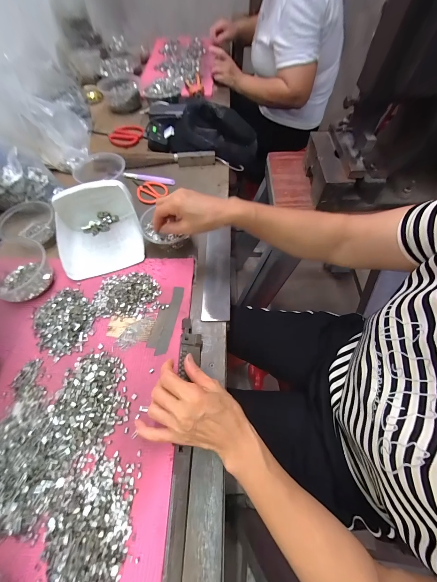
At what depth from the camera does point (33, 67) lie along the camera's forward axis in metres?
0.582

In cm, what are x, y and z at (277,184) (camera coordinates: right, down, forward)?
(15.7, -28.3, 62.6)

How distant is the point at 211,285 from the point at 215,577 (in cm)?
37.6

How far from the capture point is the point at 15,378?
1.160 ft

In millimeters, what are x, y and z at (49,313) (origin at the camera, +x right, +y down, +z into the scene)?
(-273, 36, 379)

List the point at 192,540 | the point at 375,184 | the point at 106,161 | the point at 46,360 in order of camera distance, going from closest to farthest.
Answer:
the point at 192,540 → the point at 46,360 → the point at 375,184 → the point at 106,161

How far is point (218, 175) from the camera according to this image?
1.993ft

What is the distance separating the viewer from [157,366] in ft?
1.171

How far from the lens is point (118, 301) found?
1.314 ft

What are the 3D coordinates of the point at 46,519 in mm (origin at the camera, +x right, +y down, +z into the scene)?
(-201, 267, 274)

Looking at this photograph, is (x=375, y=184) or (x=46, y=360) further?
(x=375, y=184)

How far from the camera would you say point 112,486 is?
0.287 m

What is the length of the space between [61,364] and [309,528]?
1.251 ft

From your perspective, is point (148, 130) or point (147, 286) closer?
point (147, 286)

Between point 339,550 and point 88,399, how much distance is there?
0.334 m

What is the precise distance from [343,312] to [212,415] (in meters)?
1.046

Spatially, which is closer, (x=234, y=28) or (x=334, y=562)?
(x=334, y=562)

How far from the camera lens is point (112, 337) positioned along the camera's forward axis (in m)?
0.383

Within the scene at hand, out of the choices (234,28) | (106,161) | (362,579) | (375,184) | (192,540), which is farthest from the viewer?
(234,28)

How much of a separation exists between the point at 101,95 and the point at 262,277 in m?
0.823

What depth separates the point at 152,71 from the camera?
936mm

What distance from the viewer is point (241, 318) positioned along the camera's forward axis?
0.606m

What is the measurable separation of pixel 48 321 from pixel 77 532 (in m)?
0.274
